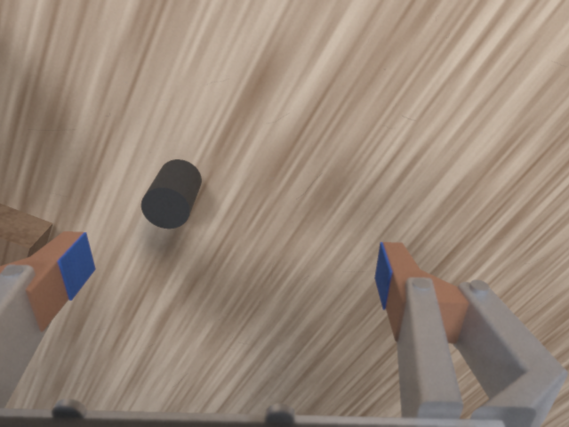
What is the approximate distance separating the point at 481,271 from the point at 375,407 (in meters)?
0.139

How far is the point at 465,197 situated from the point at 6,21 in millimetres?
219

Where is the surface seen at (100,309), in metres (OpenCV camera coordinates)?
(-0.109, 0.057, 0.241)

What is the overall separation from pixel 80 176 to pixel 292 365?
6.90 inches

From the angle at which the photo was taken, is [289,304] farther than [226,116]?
Yes

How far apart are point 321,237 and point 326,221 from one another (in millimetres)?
11

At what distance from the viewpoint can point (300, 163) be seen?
7.61 inches

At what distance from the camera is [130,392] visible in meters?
0.281

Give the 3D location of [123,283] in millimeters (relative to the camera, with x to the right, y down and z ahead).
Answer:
(-92, 40, 231)

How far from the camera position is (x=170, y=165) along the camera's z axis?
0.186 meters

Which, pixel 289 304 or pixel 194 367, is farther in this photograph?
pixel 194 367

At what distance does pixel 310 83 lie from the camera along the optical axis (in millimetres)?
174

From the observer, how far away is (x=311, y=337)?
0.256 meters

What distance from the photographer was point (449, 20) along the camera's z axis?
0.161m

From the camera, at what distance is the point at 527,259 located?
22.5cm

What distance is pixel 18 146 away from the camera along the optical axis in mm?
188
